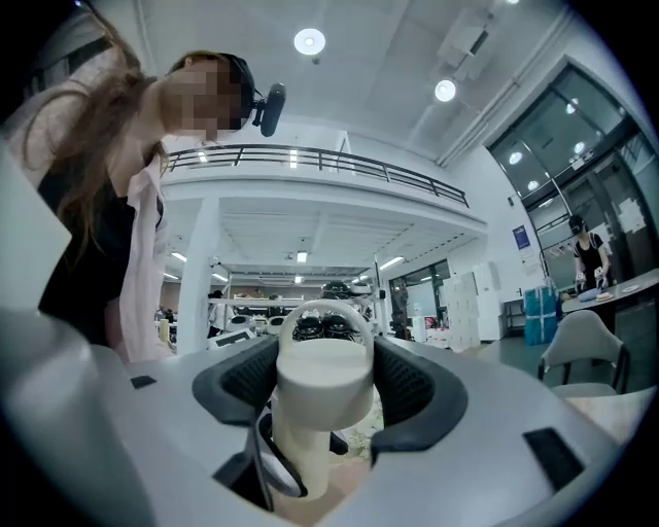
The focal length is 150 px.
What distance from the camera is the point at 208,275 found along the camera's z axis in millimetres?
1458

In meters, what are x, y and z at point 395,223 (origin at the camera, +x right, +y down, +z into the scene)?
(1.437, -0.782, 3.004)

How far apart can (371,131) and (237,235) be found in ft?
13.298

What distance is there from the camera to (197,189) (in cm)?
159.7

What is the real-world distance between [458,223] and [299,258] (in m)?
3.496

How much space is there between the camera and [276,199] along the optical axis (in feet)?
6.064

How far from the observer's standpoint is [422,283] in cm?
511.3

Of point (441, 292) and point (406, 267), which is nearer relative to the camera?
point (441, 292)

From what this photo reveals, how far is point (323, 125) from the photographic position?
3.002 m

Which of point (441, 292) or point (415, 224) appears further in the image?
point (441, 292)

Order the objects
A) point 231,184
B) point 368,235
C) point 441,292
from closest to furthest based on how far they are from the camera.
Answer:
1. point 231,184
2. point 368,235
3. point 441,292

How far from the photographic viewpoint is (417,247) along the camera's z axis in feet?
13.743

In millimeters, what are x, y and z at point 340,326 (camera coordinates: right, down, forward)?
(155, 722, 1640)

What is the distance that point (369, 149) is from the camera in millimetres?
3189

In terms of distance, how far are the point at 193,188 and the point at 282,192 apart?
1.261 meters

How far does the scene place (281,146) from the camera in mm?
2285

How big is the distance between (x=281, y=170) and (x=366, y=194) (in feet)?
4.029
